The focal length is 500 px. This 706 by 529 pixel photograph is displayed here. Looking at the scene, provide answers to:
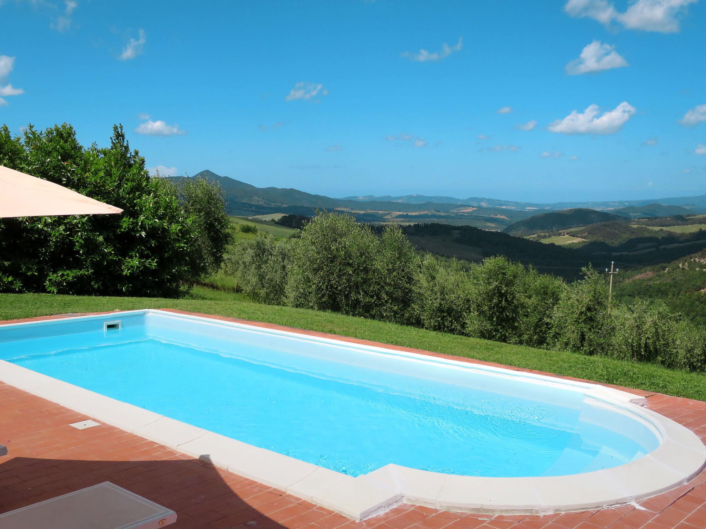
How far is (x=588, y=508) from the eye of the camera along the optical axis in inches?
148

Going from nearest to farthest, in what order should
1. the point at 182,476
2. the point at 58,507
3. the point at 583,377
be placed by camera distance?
the point at 58,507
the point at 182,476
the point at 583,377

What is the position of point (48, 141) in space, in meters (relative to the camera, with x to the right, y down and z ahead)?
(-10.51, -4.25, 17.34)

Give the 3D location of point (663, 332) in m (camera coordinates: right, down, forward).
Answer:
(14.44, 3.18, 23.41)

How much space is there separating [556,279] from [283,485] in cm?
2989

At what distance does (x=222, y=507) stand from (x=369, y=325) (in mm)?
10582

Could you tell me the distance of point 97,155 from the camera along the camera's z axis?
18.2 m

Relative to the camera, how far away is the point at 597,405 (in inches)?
266

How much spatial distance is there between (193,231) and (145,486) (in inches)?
636

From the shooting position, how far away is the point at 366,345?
31.7 feet

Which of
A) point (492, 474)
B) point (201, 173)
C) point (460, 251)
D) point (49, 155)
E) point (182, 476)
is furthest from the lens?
point (460, 251)

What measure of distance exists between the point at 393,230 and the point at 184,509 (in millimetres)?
21923

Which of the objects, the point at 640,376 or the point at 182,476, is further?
the point at 640,376

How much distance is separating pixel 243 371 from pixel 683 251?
69.0 meters

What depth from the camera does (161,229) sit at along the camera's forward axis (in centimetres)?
1781

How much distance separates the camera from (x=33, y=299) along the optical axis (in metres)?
14.0

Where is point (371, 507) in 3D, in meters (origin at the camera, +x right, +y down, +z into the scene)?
(0.13, 1.75, 3.61)

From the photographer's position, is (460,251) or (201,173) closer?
(201,173)

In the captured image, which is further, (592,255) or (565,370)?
(592,255)

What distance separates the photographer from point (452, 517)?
361 centimetres

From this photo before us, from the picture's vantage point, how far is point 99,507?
9.00 ft

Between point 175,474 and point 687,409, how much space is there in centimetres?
614

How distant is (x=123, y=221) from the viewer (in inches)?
655
